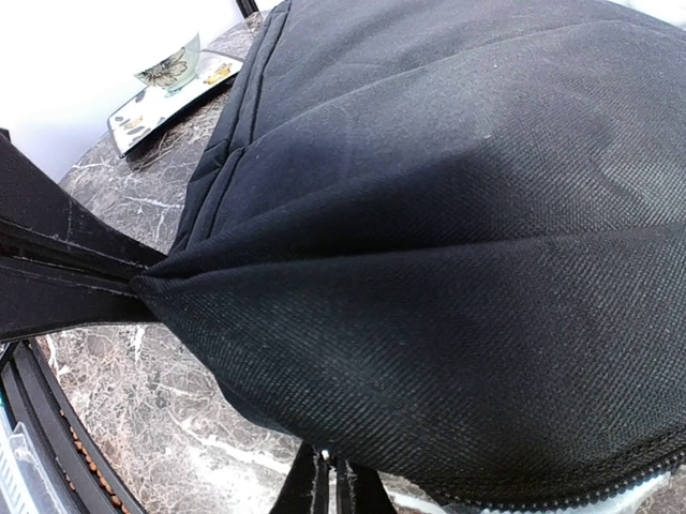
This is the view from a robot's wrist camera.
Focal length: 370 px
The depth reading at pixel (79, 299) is 6.8 centimeters.
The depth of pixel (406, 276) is 5.7 centimeters.
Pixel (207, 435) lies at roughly 18.3 centimeters from the camera.
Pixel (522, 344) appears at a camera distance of 4.7 centimeters.
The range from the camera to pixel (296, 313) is 6.0 centimeters.
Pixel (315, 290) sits 6.1 centimeters from the camera.
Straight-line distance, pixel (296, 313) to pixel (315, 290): 0.5 centimeters.
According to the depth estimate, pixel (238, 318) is 6.3 centimeters from the camera.
